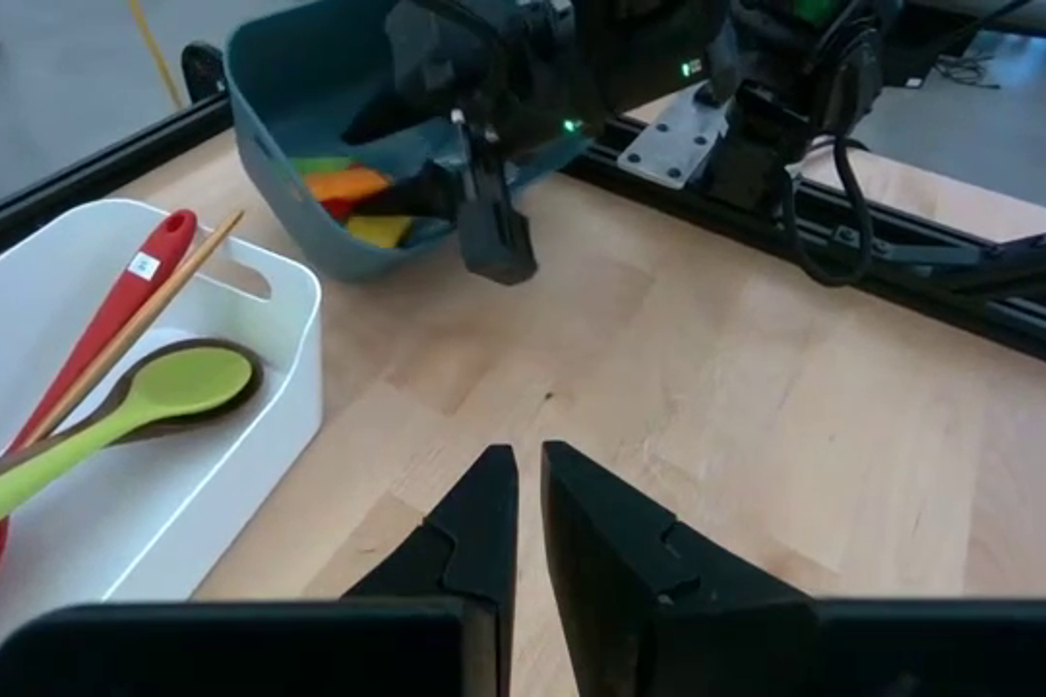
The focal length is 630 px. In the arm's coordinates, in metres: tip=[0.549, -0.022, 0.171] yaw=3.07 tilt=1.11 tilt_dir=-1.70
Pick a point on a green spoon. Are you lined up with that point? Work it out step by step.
Green spoon: at (183, 384)
Spot straight below the gripper: below the image
Offset right in the image ≈ -0.125 m
Offset up in the image ≈ 0.127 m
Image right, in the arm's axes = (cos(yaw), sin(yaw)) = (cos(3.07), sin(3.07)) = (-0.997, 0.072)
Image up, in the arm's axes = (-sin(yaw), cos(yaw)) = (-0.072, -0.997)
Move = offset right × image right + offset up × image up = -0.125 × (-0.997, 0.072) + 0.127 × (-0.072, -0.997) = (0.115, -0.136) m
Target = tip + move = (0.549, -0.022) + (0.115, -0.136) = (0.664, -0.158) m
Length of the move = √(0.115² + (-0.136)²) = 0.178 m
Lined up (within 0.02 m)? 0.178 ≥ 0.02, so no
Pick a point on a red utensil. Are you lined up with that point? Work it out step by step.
Red utensil: at (157, 258)
Spot straight below the gripper: below the image
Offset right in the image ≈ -0.133 m
Offset up in the image ≈ 0.154 m
Image right, in the arm's axes = (cos(yaw), sin(yaw)) = (cos(3.07), sin(3.07)) = (-0.997, 0.072)
Image up, in the arm's axes = (-sin(yaw), cos(yaw)) = (-0.072, -0.997)
Move = offset right × image right + offset up × image up = -0.133 × (-0.997, 0.072) + 0.154 × (-0.072, -0.997) = (0.122, -0.163) m
Target = tip + move = (0.549, -0.022) + (0.122, -0.163) = (0.671, -0.185) m
Length of the move = √(0.122² + (-0.163)²) = 0.204 m
Lined up (within 0.02 m)? 0.204 ≥ 0.02, so no
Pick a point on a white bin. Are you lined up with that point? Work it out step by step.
White bin: at (123, 535)
Spot straight below the gripper: below the image
Offset right in the image ≈ -0.139 m
Offset up in the image ≈ 0.065 m
Image right, in the arm's axes = (cos(yaw), sin(yaw)) = (cos(3.07), sin(3.07)) = (-0.997, 0.072)
Image up, in the arm's axes = (-sin(yaw), cos(yaw)) = (-0.072, -0.997)
Move = offset right × image right + offset up × image up = -0.139 × (-0.997, 0.072) + 0.065 × (-0.072, -0.997) = (0.134, -0.075) m
Target = tip + move = (0.549, -0.022) + (0.134, -0.075) = (0.683, -0.097) m
Length of the move = √(0.134² + (-0.075)²) = 0.154 m
Lined up (within 0.02 m)? 0.154 ≥ 0.02, so no
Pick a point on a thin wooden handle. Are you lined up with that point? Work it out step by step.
Thin wooden handle: at (105, 359)
Spot straight below the gripper: below the image
Offset right in the image ≈ -0.147 m
Offset up in the image ≈ 0.114 m
Image right, in the arm's axes = (cos(yaw), sin(yaw)) = (cos(3.07), sin(3.07)) = (-0.997, 0.072)
Image up, in the arm's axes = (-sin(yaw), cos(yaw)) = (-0.072, -0.997)
Move = offset right × image right + offset up × image up = -0.147 × (-0.997, 0.072) + 0.114 × (-0.072, -0.997) = (0.138, -0.124) m
Target = tip + move = (0.549, -0.022) + (0.138, -0.124) = (0.687, -0.146) m
Length of the move = √(0.138² + (-0.124)²) = 0.186 m
Lined up (within 0.02 m)? 0.186 ≥ 0.02, so no
